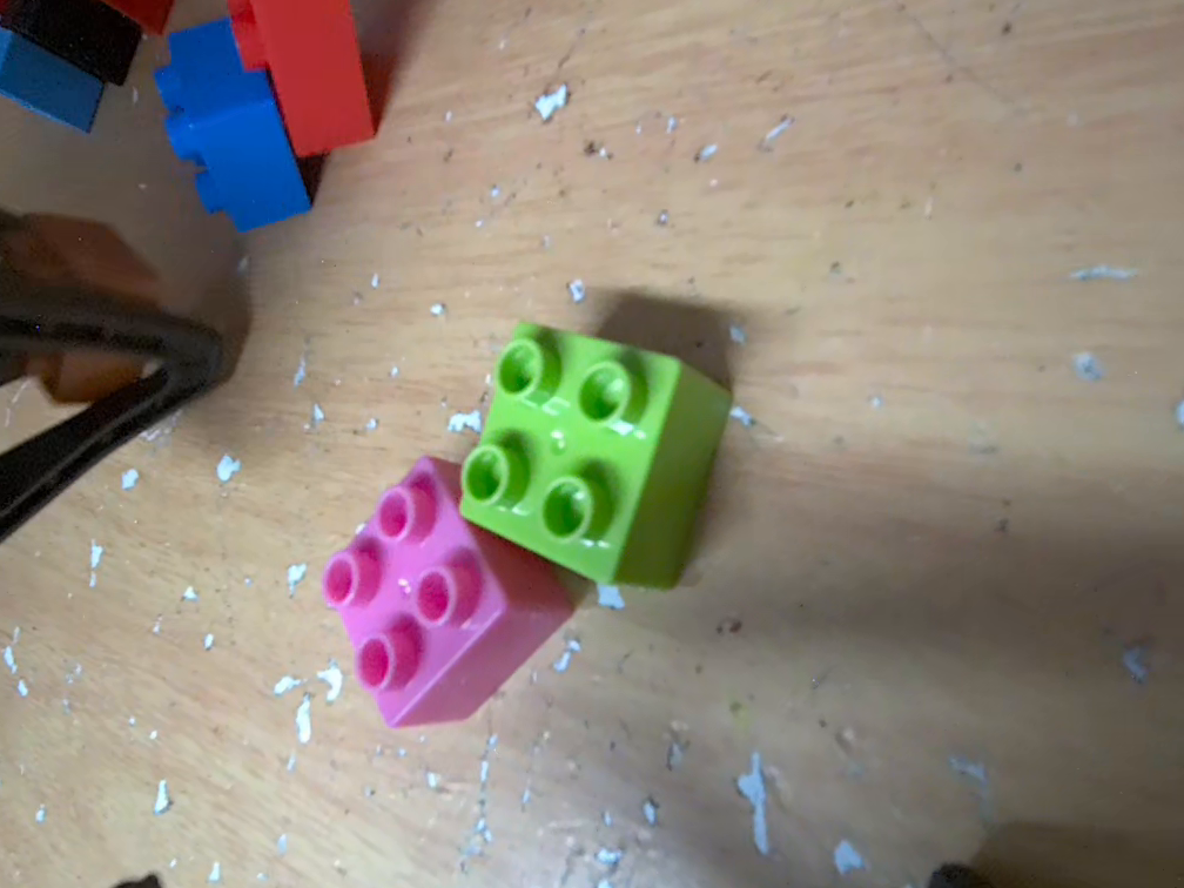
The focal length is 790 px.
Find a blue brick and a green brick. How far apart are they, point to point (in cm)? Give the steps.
Blue brick: at (223, 119), depth ≈ 17.2 cm
Green brick: at (592, 462), depth ≈ 11.4 cm
Difference in the image plane ≈ 10.3 cm
Depth difference = 17.2 - 11.4 = 5.8 cm
Straight-line distance = sqrt(difference in the image plane^2 + depth difference^2) = sqrt(10.3^2 + 5.8^2) = 11.8 cm
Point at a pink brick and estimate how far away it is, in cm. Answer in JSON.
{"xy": [451, 604], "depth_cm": 12.0}
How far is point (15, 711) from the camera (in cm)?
25.1
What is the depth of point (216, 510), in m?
0.202
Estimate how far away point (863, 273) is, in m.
0.115
